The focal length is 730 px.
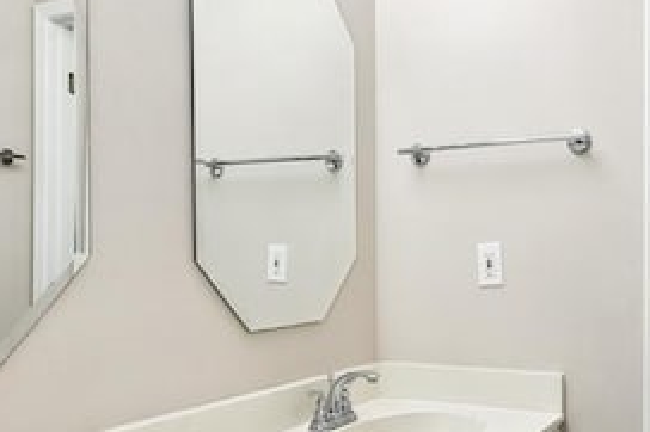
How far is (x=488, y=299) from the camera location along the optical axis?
6.13ft

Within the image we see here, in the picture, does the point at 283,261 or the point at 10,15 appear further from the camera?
the point at 283,261

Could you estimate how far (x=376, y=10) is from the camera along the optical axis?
2117mm

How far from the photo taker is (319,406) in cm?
170

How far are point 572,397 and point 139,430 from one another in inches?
39.9

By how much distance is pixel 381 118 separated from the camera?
2.09 m

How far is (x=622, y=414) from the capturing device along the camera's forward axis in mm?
1653

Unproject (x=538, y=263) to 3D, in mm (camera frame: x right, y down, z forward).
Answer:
(550, 122, 1789)

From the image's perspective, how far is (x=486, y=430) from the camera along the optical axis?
1.61 metres

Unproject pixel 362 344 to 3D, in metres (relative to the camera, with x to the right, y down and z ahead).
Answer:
(0.11, 0.36, 2.01)

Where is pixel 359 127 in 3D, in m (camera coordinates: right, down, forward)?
(0.11, -0.24, 2.04)

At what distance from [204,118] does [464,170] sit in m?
0.71

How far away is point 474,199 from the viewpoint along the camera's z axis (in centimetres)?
191

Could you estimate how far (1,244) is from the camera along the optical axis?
4.00ft

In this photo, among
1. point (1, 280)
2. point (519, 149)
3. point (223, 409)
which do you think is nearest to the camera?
point (1, 280)

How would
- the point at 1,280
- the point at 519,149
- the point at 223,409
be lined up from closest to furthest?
1. the point at 1,280
2. the point at 223,409
3. the point at 519,149

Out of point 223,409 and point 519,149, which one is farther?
point 519,149

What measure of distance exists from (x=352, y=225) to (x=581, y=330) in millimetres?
672

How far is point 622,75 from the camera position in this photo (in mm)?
1685

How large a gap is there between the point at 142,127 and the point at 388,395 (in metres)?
1.01

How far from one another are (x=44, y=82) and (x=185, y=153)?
32 cm

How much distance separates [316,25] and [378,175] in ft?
1.46

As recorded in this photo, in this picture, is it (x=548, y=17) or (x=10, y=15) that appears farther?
(x=548, y=17)
